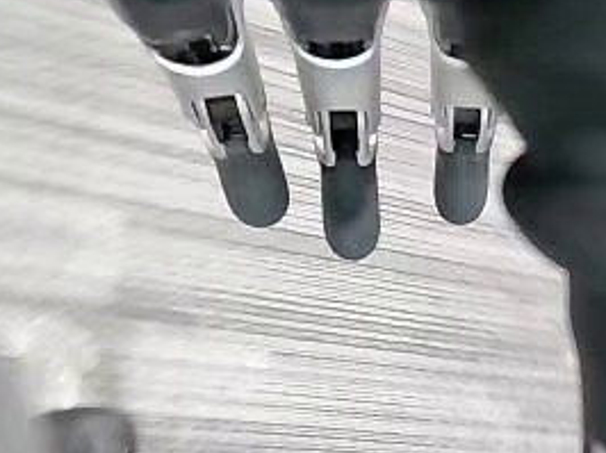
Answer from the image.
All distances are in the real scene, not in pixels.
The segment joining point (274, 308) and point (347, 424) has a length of 11.7 centimeters.
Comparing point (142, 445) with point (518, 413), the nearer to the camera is point (142, 445).
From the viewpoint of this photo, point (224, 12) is 11.4 centimeters away.
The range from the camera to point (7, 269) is 54.9 centimeters.
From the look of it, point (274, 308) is 58.6 centimeters from the camera.
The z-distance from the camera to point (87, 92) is 61.1 centimeters.
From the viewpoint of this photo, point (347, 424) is 56.9 centimeters away.
